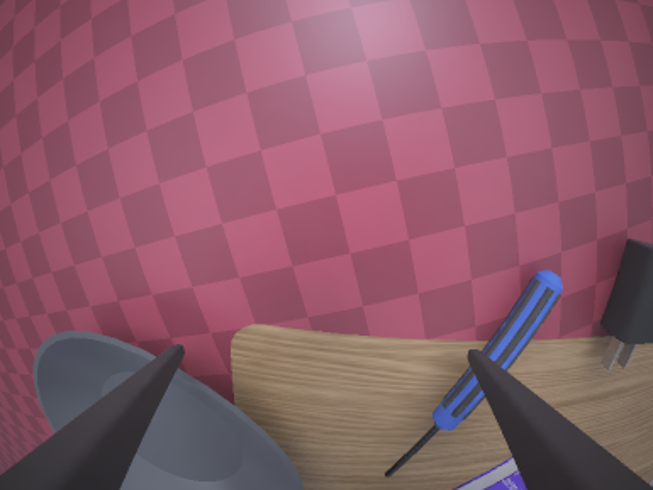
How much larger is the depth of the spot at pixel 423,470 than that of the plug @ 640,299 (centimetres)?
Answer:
5.0
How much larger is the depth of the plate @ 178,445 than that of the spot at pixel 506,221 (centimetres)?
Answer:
3.3
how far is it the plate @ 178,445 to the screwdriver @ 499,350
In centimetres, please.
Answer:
15.1
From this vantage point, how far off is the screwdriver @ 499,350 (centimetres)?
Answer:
10.2
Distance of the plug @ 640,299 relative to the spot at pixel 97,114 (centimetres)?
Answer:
21.8
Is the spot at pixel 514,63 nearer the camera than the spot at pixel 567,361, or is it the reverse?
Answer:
spot at pixel 514,63
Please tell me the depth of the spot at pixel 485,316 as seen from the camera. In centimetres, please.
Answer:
11.0
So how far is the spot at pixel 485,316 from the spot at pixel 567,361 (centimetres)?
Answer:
5.6
